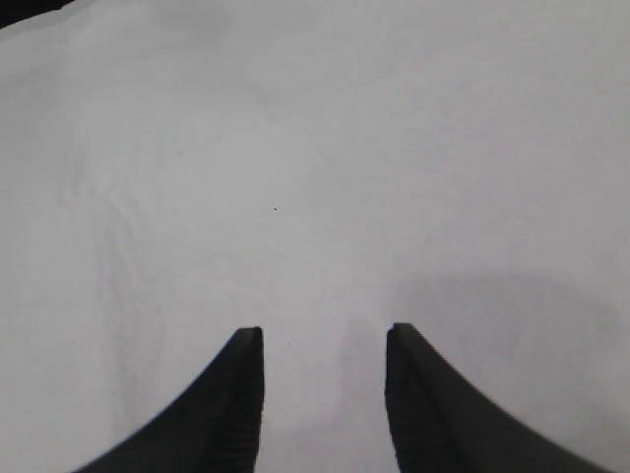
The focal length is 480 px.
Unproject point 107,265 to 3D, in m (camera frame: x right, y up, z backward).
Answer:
(-0.113, -0.026, -0.264)

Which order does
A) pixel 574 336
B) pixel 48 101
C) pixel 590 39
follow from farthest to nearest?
pixel 48 101
pixel 590 39
pixel 574 336

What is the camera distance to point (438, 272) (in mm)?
229

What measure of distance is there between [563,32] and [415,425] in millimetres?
317

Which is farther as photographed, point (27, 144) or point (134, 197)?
point (27, 144)

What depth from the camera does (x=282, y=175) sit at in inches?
11.24

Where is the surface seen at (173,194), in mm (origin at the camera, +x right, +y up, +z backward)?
(-86, 13, -290)

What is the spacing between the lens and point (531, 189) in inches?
9.84

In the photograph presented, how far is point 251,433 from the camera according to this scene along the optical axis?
104 millimetres

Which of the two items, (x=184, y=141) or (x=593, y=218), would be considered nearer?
(x=593, y=218)

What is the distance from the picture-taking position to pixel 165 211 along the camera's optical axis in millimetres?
282

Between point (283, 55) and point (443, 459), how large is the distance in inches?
13.10

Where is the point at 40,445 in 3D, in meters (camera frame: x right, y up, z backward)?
(-0.118, -0.097, -0.207)

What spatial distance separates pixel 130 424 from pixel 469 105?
0.246 m

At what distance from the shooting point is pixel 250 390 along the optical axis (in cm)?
10.2

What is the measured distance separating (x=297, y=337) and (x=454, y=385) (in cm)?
13.7

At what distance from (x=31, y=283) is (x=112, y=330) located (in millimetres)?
64

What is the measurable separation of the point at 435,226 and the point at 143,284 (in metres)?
0.152

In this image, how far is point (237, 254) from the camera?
254 mm

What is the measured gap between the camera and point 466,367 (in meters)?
0.200

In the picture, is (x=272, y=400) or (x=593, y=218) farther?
(x=593, y=218)

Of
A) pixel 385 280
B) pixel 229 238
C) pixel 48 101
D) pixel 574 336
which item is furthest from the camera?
pixel 48 101

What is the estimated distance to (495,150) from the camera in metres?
0.270
